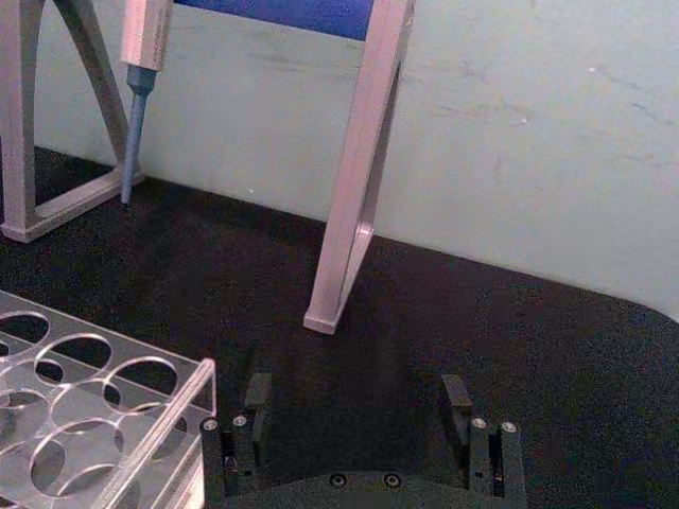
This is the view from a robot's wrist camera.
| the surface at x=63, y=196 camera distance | 40.7cm |
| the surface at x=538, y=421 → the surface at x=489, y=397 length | 3.5cm |
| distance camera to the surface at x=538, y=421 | 29.2cm |
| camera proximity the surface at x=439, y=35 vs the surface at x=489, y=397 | the surface at x=489, y=397 |
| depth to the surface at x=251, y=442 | 12.8cm |
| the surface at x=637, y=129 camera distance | 36.8cm |
